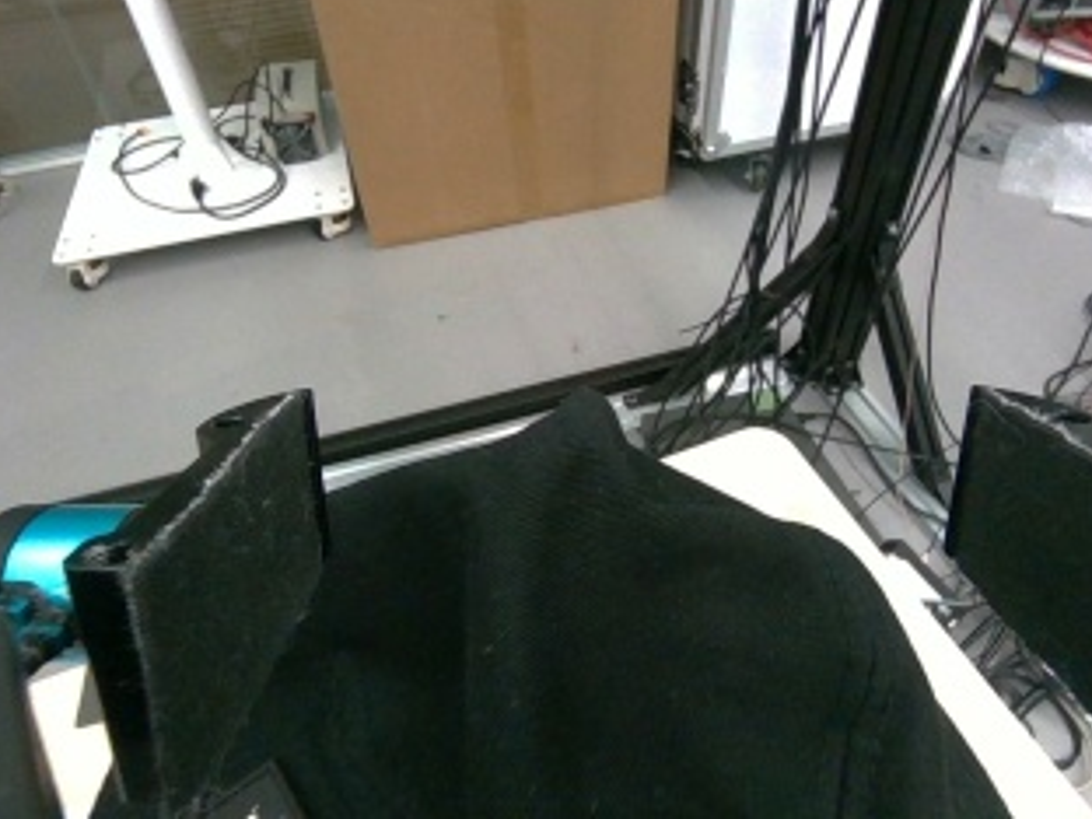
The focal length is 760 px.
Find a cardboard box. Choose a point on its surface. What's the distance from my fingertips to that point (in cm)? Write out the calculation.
Where the fingertips would meet: at (617, 442), depth ≈ 11.2 cm
Cardboard box: at (502, 75), depth ≈ 160.6 cm
Ahead = object depth - fingertip depth = 160.6 - 11.2 = 149.4 cm
Right of the fingertips ≈ -12.4 cm
Down from the fingertips ≈ -68.9 cm
Total distance = √(ahead² + right² + down²) = √(149.4² + (-12.4)² + (-68.9)²) = 165.0 cm
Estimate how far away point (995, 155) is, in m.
2.018
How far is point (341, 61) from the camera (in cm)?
152.3
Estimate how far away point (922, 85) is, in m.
1.023
